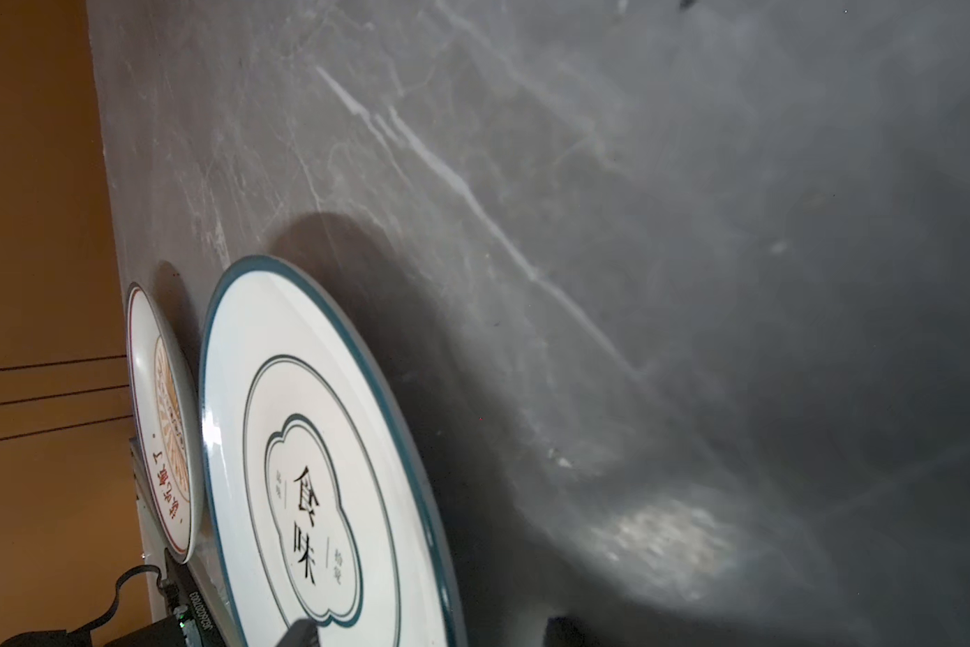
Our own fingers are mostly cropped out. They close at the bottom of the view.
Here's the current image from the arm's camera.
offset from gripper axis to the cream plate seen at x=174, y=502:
7.5 inches to the left, 6.0 inches down
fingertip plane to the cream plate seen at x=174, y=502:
8.5 inches
